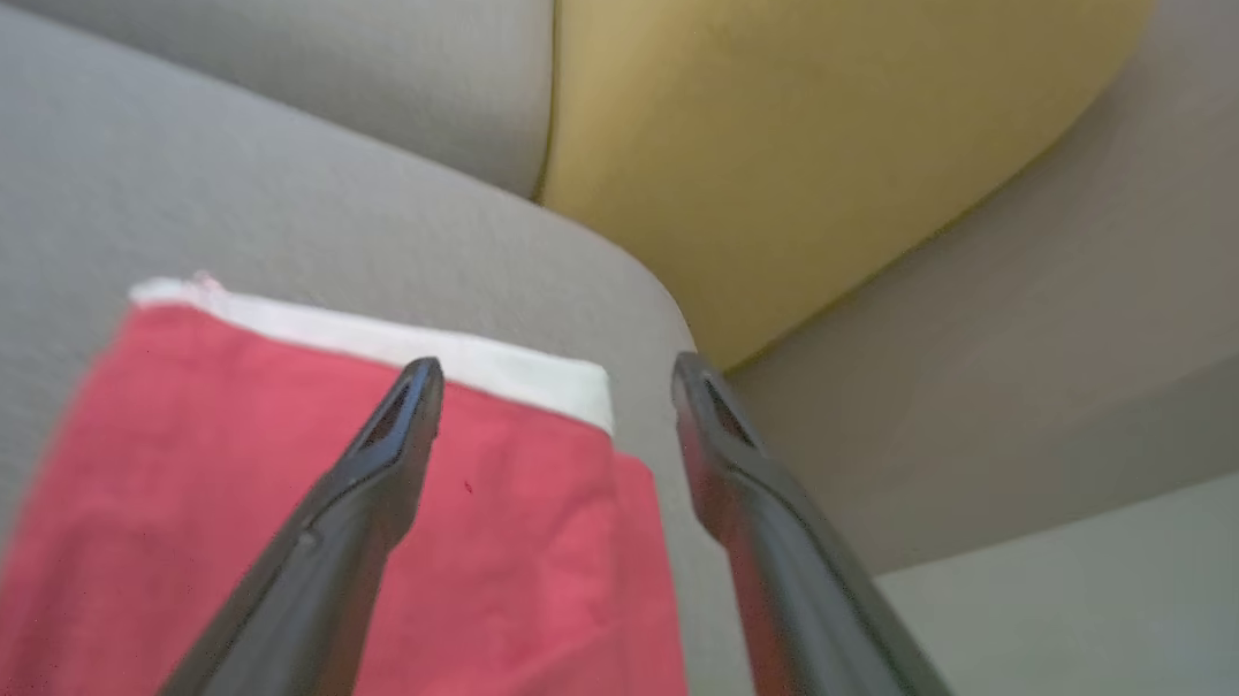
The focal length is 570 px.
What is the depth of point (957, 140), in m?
0.42
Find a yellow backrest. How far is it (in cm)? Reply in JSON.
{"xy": [800, 75], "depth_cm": 37.4}
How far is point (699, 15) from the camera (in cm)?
37.5
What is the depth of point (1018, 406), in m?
0.43
